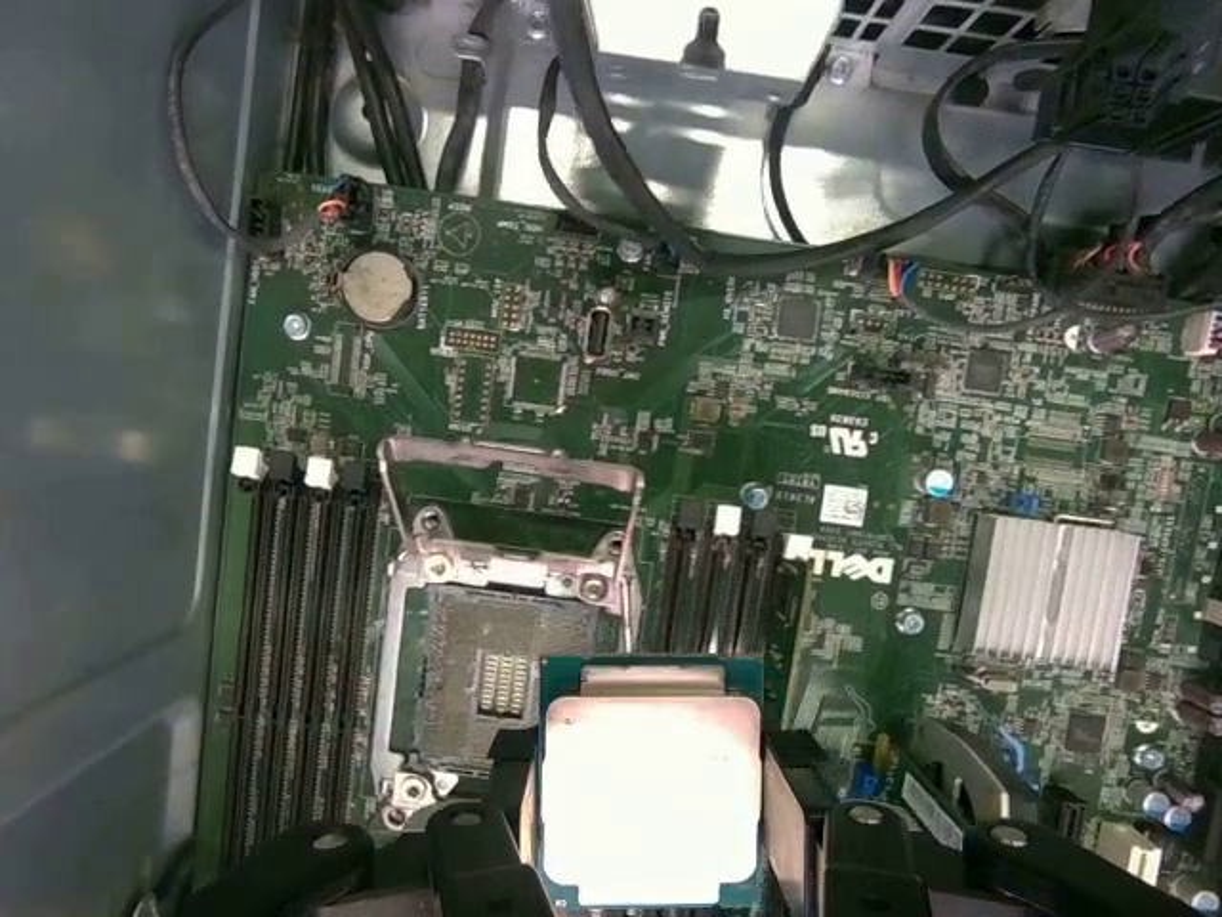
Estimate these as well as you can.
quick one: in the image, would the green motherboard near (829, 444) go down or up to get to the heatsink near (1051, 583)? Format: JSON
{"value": "down"}
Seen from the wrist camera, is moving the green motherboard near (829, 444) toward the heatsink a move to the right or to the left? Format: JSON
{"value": "right"}
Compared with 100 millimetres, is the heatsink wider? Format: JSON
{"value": false}
